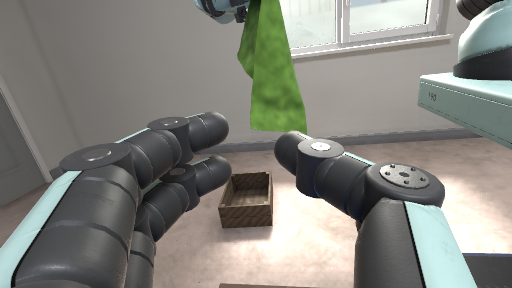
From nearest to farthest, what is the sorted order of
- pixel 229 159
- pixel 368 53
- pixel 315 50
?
pixel 368 53, pixel 315 50, pixel 229 159

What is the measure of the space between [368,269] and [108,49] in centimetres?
282.1

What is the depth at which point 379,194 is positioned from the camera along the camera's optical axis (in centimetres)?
8.7

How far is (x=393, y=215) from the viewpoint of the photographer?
7.4cm

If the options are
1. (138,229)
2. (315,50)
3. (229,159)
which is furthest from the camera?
(229,159)

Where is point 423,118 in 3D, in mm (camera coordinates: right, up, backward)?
(1486, 226, -2107)

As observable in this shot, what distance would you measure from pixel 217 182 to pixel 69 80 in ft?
10.15

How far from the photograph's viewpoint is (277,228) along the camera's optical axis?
135.2cm

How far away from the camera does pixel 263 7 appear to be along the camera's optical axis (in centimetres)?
22.5

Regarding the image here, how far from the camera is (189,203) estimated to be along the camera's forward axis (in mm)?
137

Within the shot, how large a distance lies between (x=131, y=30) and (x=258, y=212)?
203.0 centimetres

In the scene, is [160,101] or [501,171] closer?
[501,171]

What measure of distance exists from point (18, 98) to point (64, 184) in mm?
3018

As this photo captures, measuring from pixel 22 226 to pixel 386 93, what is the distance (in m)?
2.39

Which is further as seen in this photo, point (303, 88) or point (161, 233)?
point (303, 88)

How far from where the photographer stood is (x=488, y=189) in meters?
1.43

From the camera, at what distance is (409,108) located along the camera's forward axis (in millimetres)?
2093

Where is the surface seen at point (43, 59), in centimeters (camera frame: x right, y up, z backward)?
(-216.0, 85.9, -241.5)

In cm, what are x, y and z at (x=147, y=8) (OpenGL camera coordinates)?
(-95.9, 119.7, -209.9)

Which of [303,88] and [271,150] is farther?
[271,150]

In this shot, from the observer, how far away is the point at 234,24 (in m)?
2.04

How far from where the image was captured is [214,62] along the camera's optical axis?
7.184 ft

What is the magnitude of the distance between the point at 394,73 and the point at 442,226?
2.32 m
